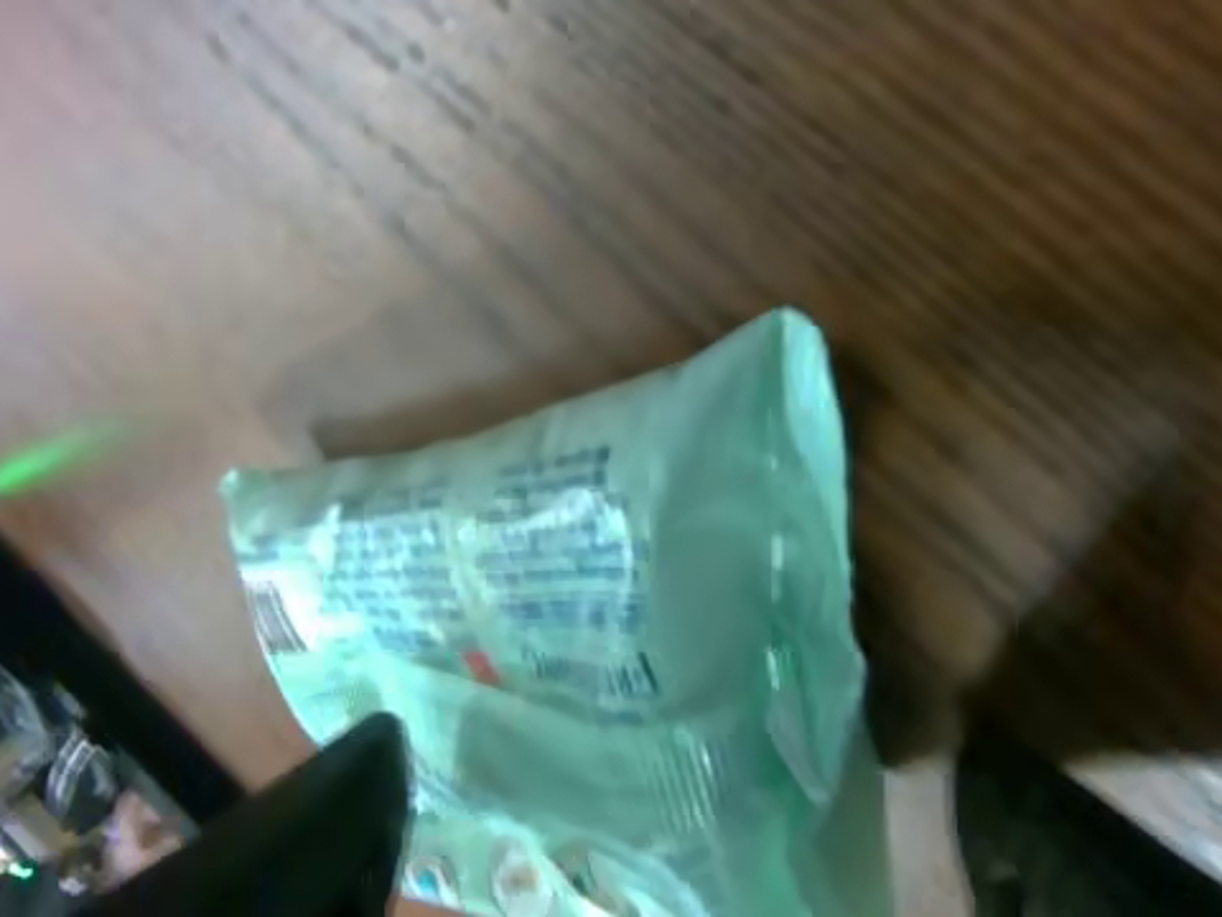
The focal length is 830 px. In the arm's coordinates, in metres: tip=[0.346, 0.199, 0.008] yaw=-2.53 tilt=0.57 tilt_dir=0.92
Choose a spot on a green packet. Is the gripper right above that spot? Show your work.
Green packet: pixel (551, 584)
Going straight down, the gripper lands at: (680, 758)
Offset right in the image ≈ -0.014 m
Offset up in the image ≈ 0.021 m
Image right, in the arm's axes = (cos(yaw), sin(yaw)) = (cos(-2.53), sin(-2.53)) = (-0.819, -0.574)
Image up, in the arm's axes = (-sin(yaw), cos(yaw)) = (0.574, -0.819)
Move = offset right * image right + offset up * image up = -0.014 * (-0.819, -0.574) + 0.021 * (0.574, -0.819) = (0.024, -0.009) m
Target = tip + move = (0.346, 0.199) + (0.024, -0.009) = (0.370, 0.190) m
Length of the move = sqrt(0.024^2 + (-0.009)^2) = 0.026 m
Lined up (within 0.02 m)? 0.026 >= 0.02, so no
